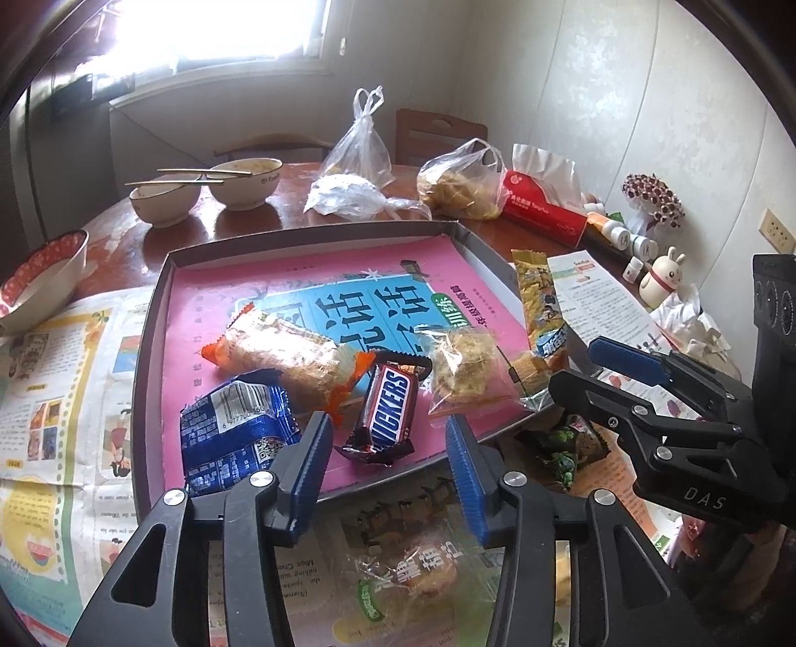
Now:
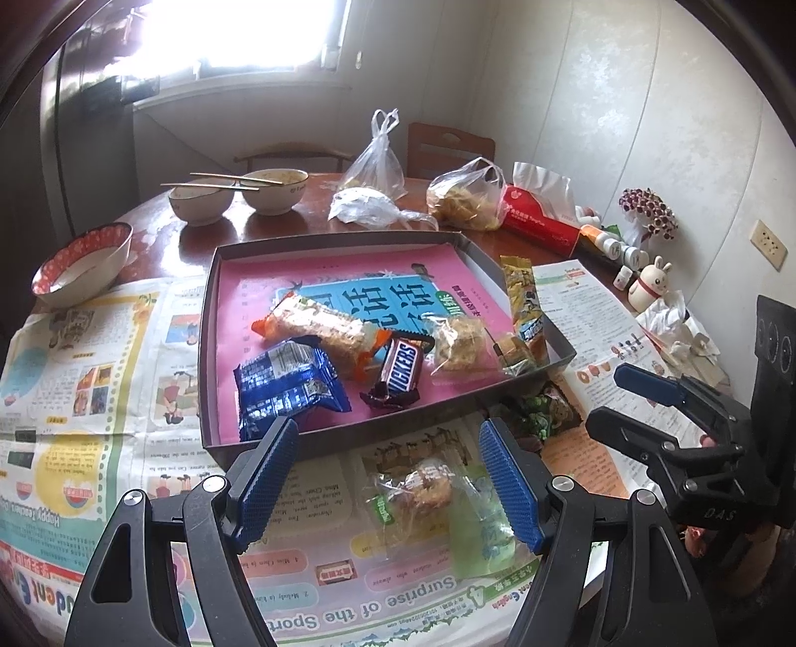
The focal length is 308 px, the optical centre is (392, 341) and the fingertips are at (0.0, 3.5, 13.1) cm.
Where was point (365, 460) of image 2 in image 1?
[346, 528]
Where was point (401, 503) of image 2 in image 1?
[392, 598]
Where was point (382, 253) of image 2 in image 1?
[366, 249]
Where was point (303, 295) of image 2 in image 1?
[265, 307]
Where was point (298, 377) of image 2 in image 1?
[246, 433]
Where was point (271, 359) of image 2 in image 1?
[215, 405]
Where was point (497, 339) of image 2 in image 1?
[512, 360]
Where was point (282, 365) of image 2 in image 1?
[228, 414]
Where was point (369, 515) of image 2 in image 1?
[354, 596]
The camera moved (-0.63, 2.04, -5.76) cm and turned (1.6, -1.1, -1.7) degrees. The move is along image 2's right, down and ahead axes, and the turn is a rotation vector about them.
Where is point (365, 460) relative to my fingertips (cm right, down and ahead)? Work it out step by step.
Same point in image 1: (346, 528)
Lens distortion: too large to triangulate
Estimated depth ≈ 19.2 cm
Right of the camera ≈ -1.7 cm
Down from the camera ≈ 7.9 cm
Offset = (right, down, depth) - fingertips = (-1.7, 7.9, 19.2) - (0.0, 3.5, 13.1) = (-1.7, 4.4, 6.1) cm
Would the fingertips close on that exact spot? no
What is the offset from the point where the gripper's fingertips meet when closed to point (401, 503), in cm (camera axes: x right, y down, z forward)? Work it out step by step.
Same point in image 1: (392, 598)
Lens distortion: too large to triangulate
Estimated depth ≈ 14.9 cm
Right of the camera ≈ 0.5 cm
Down from the camera ≈ 8.7 cm
Offset = (right, down, depth) - fingertips = (0.5, 8.7, 14.9) - (0.0, 3.5, 13.1) = (0.5, 5.2, 1.8) cm
Would the fingertips close on that exact spot? no
